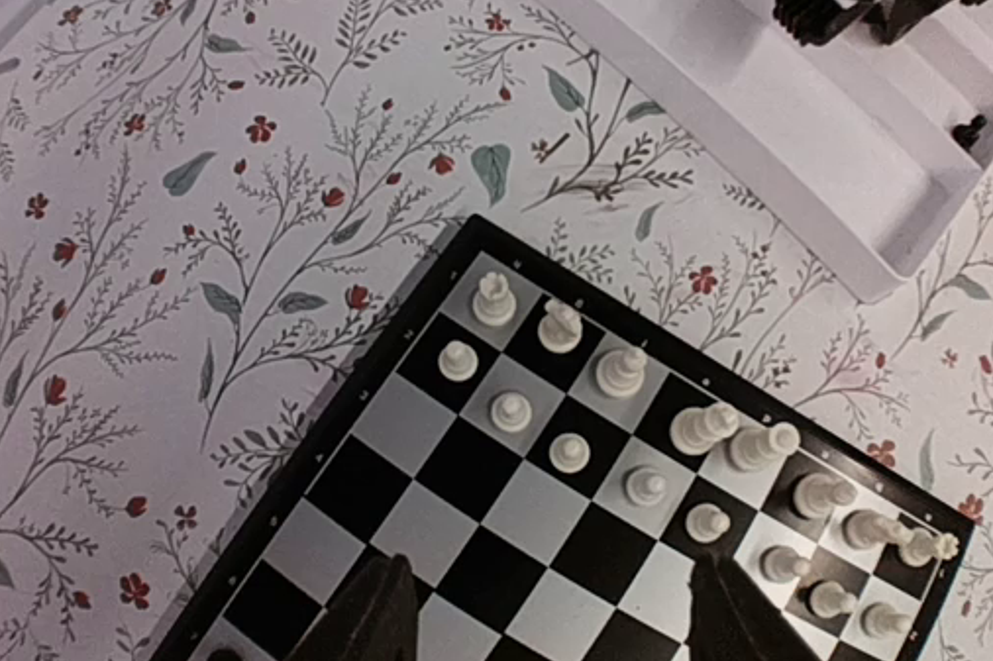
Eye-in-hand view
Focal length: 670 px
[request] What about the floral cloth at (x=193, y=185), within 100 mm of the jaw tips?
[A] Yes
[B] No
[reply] [B] No
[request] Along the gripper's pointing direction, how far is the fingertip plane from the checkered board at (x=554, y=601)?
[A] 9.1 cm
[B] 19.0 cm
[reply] [A] 9.1 cm
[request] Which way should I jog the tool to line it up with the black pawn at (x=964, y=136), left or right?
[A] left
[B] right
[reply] [B] right
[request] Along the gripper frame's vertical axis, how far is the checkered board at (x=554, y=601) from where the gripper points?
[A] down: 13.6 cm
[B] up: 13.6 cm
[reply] [A] down: 13.6 cm
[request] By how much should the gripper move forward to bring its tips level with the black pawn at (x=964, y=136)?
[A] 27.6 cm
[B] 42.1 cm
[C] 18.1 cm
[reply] [A] 27.6 cm
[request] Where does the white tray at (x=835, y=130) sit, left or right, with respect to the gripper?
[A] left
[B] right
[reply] [B] right
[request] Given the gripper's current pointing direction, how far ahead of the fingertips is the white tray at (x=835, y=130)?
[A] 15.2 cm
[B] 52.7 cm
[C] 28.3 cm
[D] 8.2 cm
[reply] [C] 28.3 cm
